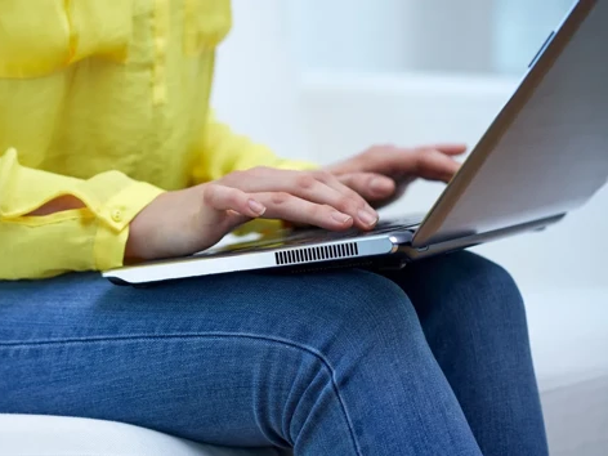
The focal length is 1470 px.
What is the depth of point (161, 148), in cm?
145.1
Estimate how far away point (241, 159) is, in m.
1.61
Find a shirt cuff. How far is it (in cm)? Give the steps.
Location: (120, 222)
Opposite edges: (95, 267), (141, 182)
Size in pixels = √((141 − 95)² + (267 − 182)²) = 97 px
Actual size ≈ 8.0 cm
Depth = focal length × actual size ÷ size in pixels = 1470 × 8.0 ÷ 97 = 121.2 cm
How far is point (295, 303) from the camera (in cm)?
113.8
